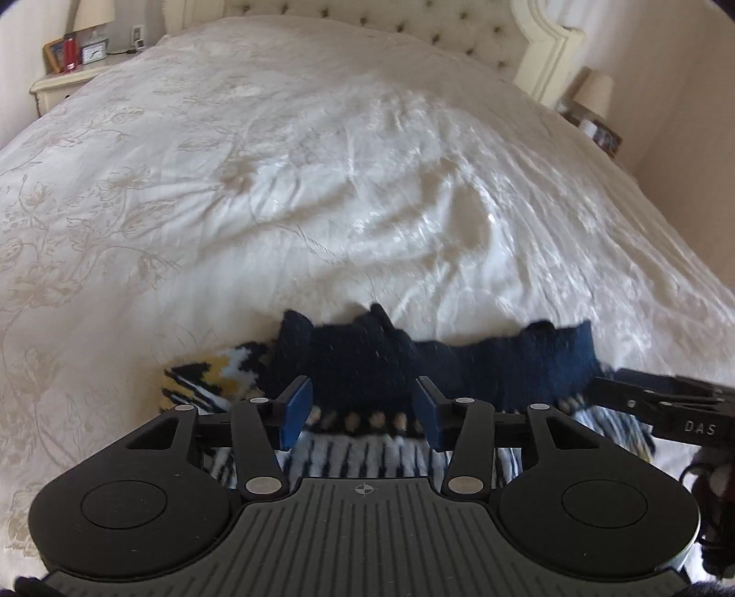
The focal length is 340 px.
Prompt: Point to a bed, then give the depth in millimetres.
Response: column 321, row 183, 349mm

